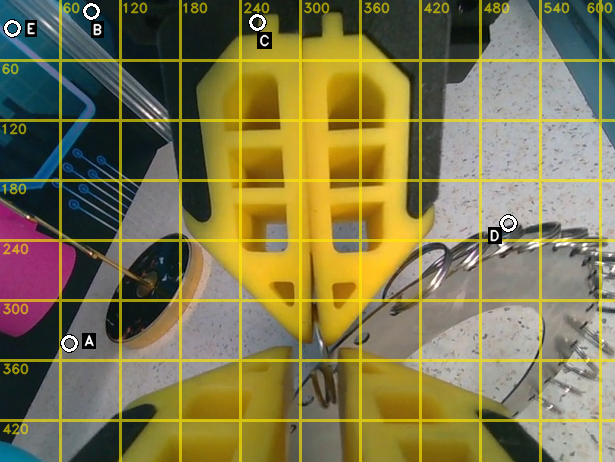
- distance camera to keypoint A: 561mm
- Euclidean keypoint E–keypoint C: 815mm
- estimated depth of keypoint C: 67mm
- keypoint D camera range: 273mm
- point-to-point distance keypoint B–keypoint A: 575mm
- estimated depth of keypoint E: 642mm
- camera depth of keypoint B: 679mm
